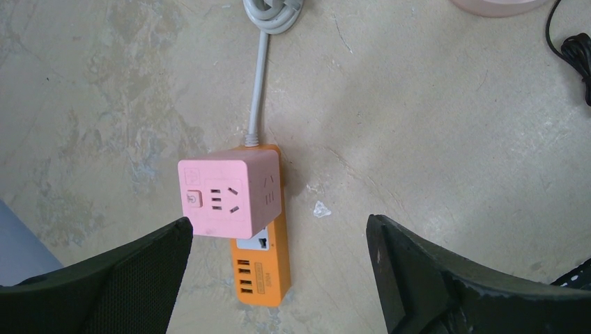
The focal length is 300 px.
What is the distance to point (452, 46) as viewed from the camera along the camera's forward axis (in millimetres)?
235

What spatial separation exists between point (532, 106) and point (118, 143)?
16.21 inches

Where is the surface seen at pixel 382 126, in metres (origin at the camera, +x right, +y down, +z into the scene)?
(0.072, -0.037, 0.262)

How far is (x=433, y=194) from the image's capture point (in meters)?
0.26

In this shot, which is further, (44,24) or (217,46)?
(44,24)

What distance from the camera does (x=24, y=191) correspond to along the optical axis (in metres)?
0.41

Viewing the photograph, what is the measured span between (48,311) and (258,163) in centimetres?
16.9

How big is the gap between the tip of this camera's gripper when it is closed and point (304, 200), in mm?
149

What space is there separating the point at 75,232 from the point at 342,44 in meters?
0.42

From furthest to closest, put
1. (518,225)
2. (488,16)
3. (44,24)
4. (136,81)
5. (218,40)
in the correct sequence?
(44,24)
(136,81)
(218,40)
(518,225)
(488,16)

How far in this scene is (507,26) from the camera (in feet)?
0.73

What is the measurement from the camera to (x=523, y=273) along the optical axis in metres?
0.25

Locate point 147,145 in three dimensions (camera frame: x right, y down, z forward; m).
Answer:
(-0.173, -0.028, 0.338)

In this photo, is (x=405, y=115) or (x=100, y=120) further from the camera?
(x=100, y=120)

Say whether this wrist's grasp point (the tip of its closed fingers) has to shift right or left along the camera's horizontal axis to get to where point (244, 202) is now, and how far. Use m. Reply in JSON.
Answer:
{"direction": "left", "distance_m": 0.032}

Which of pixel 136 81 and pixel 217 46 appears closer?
pixel 217 46

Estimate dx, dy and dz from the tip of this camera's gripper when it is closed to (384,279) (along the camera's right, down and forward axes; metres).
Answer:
(0.042, 0.020, -0.027)

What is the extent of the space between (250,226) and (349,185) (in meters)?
0.11

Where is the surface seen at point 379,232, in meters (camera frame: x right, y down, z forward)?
(0.034, 0.027, 0.127)

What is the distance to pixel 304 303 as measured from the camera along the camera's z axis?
32.0 centimetres

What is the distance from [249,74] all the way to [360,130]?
11.8 cm

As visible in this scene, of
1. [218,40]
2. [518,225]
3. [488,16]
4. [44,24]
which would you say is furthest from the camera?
[44,24]

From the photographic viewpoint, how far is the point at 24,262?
1.422ft

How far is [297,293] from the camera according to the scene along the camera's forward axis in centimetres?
32.0

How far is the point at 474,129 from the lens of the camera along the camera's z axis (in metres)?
0.24

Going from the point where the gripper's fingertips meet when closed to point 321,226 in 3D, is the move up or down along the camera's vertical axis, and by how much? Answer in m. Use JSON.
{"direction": "down", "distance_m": 0.032}

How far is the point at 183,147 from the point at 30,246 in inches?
12.71
